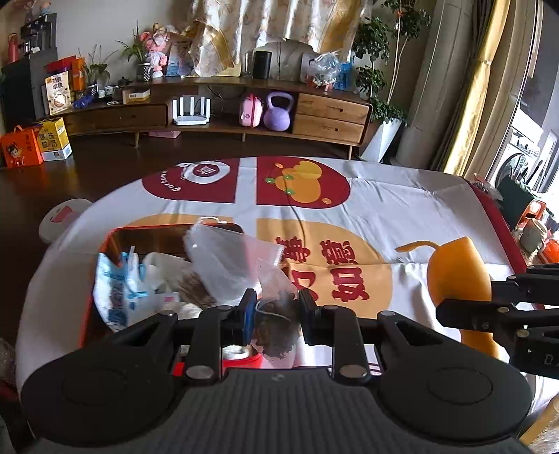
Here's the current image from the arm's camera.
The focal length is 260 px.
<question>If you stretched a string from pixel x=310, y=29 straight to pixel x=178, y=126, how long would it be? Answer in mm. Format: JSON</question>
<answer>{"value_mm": 1121}</answer>
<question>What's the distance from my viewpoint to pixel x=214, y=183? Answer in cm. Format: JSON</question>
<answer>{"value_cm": 52}</answer>
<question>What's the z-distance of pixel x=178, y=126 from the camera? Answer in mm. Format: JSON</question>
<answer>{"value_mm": 1613}</answer>
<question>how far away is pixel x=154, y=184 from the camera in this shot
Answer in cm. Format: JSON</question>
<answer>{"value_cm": 49}</answer>
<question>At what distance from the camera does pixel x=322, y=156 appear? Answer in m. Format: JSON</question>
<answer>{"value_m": 1.75}</answer>
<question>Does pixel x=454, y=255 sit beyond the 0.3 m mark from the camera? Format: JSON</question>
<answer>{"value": false}</answer>
